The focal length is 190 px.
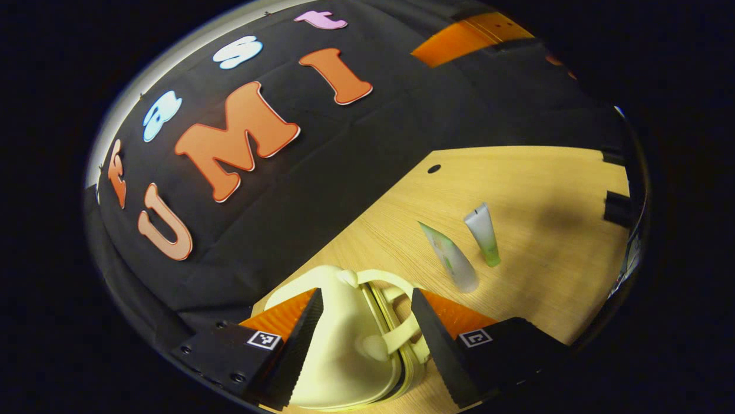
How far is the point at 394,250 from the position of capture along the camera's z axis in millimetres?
470

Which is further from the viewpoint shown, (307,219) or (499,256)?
(307,219)

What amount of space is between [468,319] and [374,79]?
0.848 m

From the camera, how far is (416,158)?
811 mm

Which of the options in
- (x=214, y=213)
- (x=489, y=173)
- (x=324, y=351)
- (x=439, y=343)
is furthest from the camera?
(x=214, y=213)

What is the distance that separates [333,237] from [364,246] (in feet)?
0.742

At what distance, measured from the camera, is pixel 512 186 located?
0.356m

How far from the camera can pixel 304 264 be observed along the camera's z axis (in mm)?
732

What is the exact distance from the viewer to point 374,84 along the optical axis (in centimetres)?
61.2

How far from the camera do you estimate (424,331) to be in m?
0.091

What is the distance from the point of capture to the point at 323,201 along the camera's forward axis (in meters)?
0.700

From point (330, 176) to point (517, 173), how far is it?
2.021 feet

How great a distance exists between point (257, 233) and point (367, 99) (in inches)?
28.50

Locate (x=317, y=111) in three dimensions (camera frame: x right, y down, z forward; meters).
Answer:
(-0.179, -0.394, 0.589)

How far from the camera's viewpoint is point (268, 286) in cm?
70.4

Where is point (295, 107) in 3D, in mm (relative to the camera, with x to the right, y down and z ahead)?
(-252, -405, 549)

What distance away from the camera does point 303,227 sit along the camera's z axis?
0.695 m

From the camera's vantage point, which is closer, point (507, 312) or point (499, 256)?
point (507, 312)

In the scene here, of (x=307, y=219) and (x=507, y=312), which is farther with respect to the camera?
(x=307, y=219)

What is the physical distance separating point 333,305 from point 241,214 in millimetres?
557

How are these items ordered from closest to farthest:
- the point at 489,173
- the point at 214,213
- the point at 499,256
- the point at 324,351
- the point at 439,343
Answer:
1. the point at 439,343
2. the point at 324,351
3. the point at 499,256
4. the point at 489,173
5. the point at 214,213

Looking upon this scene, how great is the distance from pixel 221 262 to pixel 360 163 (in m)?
0.753

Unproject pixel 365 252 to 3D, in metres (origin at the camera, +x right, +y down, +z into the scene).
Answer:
(-0.006, 0.152, 0.546)
